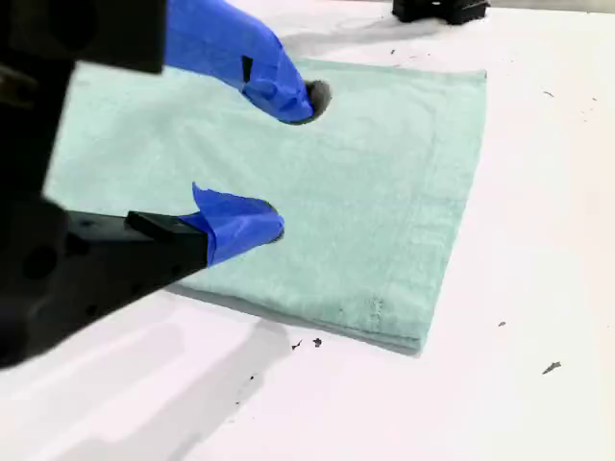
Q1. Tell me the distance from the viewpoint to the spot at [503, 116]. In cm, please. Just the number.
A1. 33.2

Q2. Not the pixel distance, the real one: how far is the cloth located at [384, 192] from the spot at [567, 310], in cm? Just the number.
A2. 13.7

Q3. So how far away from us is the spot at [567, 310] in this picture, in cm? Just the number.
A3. 22.1

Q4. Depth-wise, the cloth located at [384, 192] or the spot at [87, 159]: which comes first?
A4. cloth located at [384, 192]

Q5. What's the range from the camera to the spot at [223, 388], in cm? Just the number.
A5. 20.9

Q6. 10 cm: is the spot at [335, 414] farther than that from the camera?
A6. Yes.

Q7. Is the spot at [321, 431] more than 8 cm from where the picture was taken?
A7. Yes.

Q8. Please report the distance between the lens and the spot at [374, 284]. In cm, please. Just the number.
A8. 23.8

